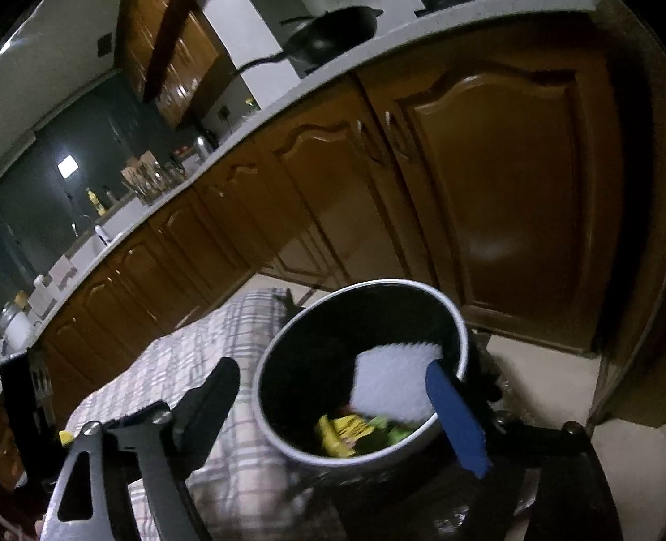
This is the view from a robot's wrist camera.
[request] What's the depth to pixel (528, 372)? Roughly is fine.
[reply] 55 cm
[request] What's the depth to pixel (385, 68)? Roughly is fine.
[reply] 42 cm
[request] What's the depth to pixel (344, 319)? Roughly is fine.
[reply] 33 cm
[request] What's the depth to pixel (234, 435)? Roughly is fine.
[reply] 23 cm
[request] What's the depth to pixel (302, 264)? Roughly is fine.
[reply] 124 cm
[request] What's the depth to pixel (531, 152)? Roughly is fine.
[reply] 36 cm
